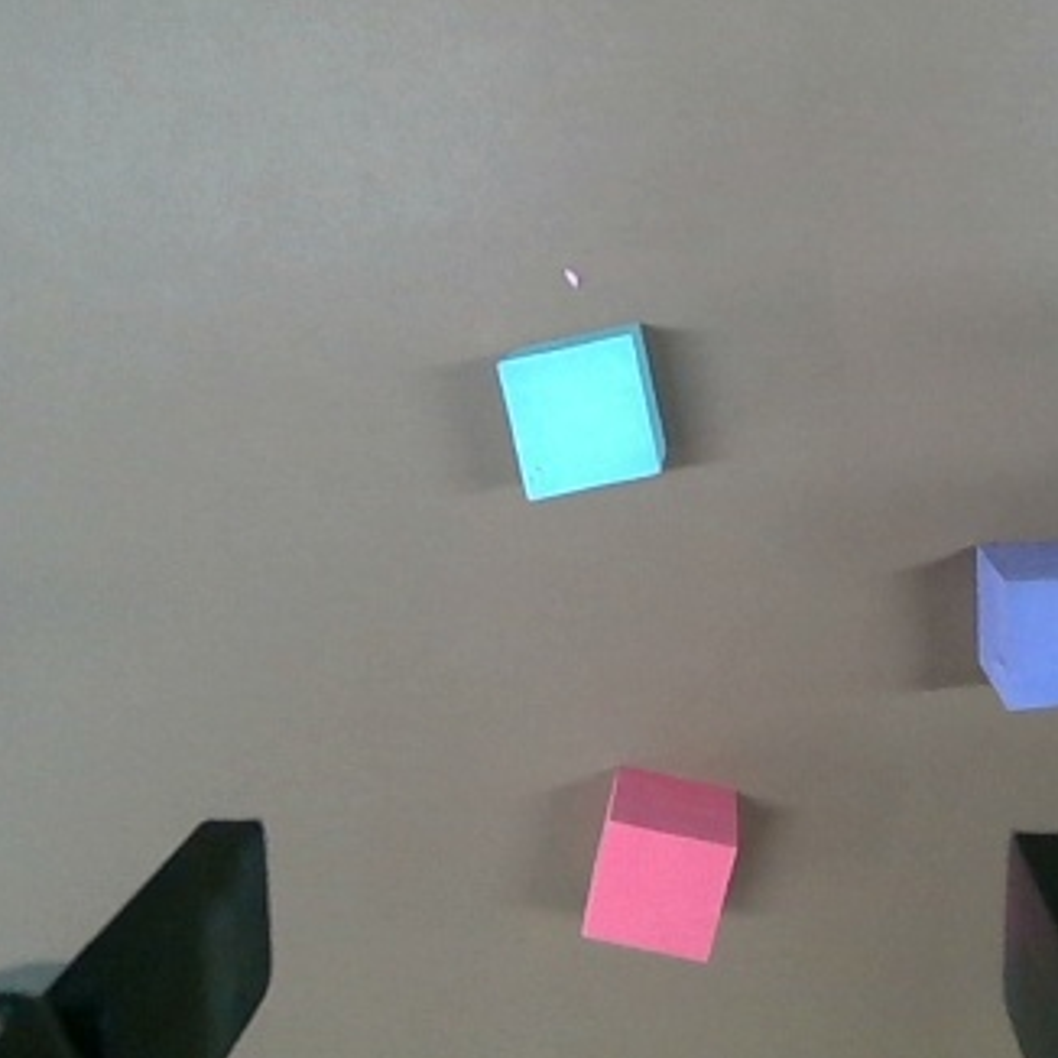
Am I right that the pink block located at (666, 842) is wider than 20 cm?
No
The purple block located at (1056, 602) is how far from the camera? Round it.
55 cm
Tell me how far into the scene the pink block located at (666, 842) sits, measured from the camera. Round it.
57 cm
